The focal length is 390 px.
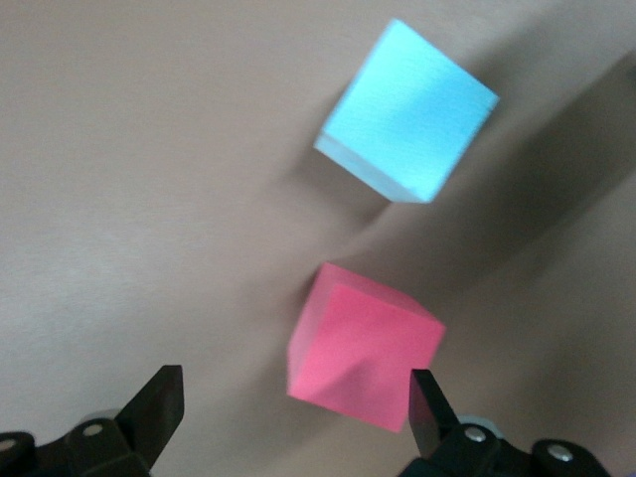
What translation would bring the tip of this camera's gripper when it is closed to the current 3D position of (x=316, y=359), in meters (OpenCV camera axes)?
(0.008, -0.007, 0.017)

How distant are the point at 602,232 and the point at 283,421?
0.241 m

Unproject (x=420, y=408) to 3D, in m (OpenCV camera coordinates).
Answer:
(0.035, 0.058, 0.133)

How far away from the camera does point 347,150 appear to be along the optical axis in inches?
6.95

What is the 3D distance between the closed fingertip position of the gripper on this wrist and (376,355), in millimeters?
42

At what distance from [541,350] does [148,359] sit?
25.3cm

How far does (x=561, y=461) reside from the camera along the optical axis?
9.3 centimetres

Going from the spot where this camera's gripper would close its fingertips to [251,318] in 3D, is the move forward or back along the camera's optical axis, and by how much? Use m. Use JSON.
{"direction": "forward", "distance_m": 0.072}

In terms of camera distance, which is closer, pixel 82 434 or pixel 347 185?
pixel 82 434

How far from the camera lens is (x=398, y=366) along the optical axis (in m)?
0.185

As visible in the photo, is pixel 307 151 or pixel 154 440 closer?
pixel 154 440

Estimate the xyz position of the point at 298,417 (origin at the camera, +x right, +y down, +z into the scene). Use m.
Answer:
(-0.014, 0.112, 0.246)

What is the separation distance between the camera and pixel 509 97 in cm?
23.5

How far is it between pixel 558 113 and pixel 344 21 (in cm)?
14.4

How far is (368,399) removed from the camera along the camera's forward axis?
186mm

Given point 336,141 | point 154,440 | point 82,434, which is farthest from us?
point 336,141

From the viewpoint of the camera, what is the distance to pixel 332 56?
8.78 inches

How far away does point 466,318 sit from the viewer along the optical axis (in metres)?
0.248

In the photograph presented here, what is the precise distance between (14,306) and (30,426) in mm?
75

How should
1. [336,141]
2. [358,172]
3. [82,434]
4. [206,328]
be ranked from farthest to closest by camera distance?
[206,328], [358,172], [336,141], [82,434]

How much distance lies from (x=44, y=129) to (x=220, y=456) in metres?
0.222

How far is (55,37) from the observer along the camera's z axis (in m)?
0.210

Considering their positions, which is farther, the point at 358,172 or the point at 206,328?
the point at 206,328

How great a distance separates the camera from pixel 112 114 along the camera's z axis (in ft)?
0.711

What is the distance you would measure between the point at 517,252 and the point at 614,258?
0.069 meters

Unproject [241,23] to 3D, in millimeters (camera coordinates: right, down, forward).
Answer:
(-45, -125, 217)

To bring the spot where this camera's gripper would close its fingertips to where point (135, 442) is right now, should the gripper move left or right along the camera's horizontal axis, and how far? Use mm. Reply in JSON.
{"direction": "left", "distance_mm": 44}
